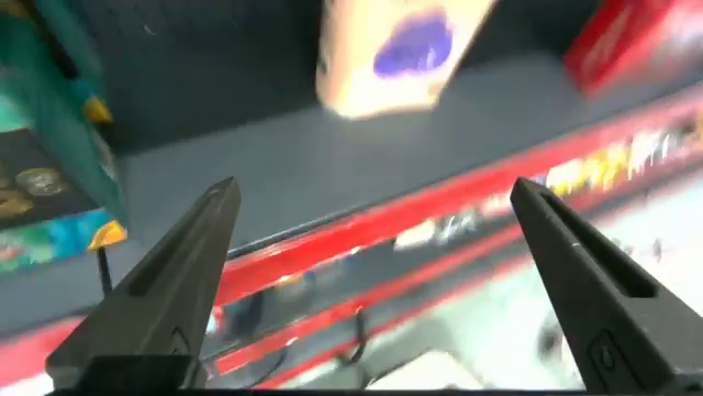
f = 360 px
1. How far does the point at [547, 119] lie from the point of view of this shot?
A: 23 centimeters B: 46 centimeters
B
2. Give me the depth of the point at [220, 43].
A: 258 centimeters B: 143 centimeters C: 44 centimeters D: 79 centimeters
C
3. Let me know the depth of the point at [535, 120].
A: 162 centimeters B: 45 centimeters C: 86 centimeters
B
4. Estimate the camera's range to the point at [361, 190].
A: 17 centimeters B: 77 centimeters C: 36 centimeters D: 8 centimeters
C
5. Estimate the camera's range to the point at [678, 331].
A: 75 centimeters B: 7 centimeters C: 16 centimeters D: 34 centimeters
B
